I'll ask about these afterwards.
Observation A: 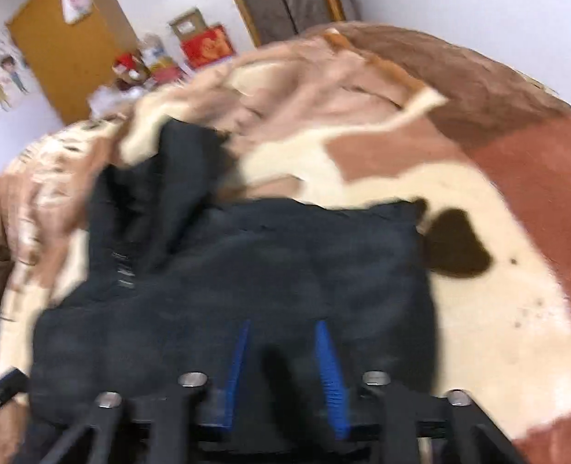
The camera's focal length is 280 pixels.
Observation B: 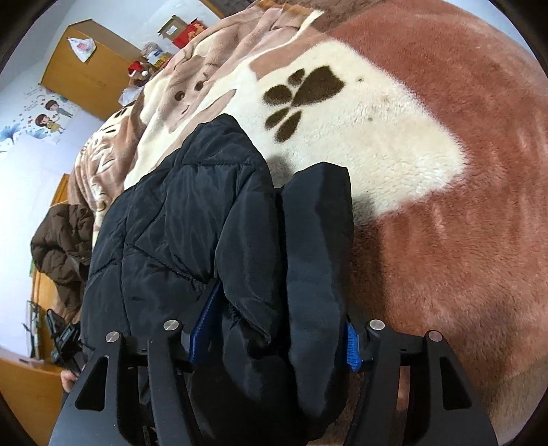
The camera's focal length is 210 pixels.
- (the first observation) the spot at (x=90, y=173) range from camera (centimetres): 53.3
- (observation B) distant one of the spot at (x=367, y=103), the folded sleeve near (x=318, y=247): spot at (x=367, y=103)
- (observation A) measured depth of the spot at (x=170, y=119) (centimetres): 32.1
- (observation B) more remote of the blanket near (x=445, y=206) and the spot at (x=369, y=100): spot at (x=369, y=100)
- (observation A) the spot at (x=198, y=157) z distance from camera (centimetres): 29.8
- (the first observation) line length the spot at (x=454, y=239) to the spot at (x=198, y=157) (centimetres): 27.2
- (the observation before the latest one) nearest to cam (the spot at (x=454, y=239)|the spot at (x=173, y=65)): spot at (x=454, y=239)
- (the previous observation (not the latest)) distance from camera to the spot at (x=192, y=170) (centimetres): 29.6
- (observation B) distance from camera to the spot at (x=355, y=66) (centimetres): 16.3
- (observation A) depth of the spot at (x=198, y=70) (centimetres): 214.0
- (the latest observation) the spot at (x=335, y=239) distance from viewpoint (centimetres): 8.7
